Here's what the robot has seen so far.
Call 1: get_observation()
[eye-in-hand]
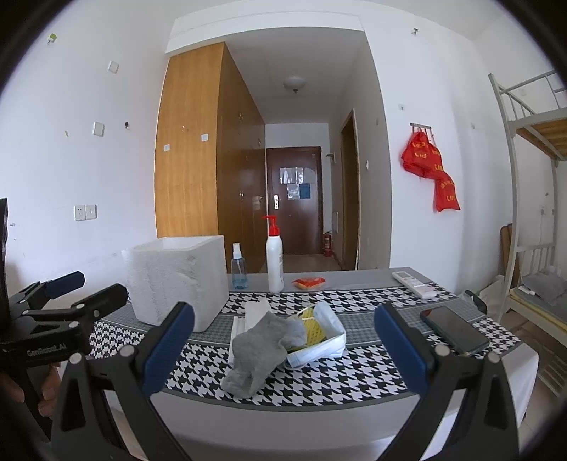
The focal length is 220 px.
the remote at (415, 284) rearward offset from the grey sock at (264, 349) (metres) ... 0.23
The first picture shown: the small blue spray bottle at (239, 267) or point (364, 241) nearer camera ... small blue spray bottle at (239, 267)
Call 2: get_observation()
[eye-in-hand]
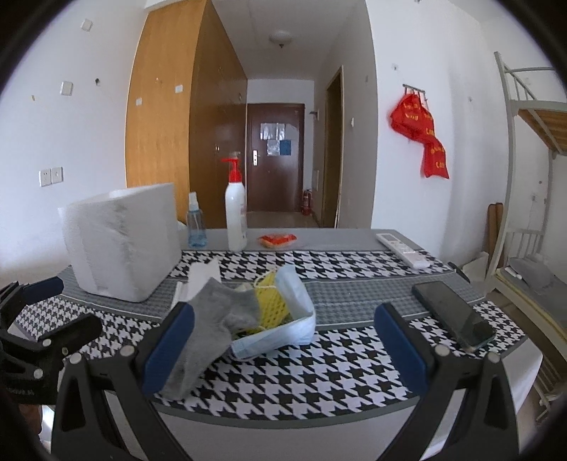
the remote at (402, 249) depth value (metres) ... 0.44
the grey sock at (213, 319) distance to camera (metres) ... 0.21
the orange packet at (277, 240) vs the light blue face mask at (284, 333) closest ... light blue face mask
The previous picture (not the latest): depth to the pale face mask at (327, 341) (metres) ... 0.28
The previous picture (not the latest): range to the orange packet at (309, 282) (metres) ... 0.57
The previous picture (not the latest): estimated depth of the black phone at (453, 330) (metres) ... 0.28
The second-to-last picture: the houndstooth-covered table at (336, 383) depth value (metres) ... 0.24
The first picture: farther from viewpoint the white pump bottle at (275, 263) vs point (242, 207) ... point (242, 207)
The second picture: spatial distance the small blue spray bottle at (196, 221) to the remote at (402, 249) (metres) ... 0.48
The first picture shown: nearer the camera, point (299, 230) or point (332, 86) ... point (332, 86)
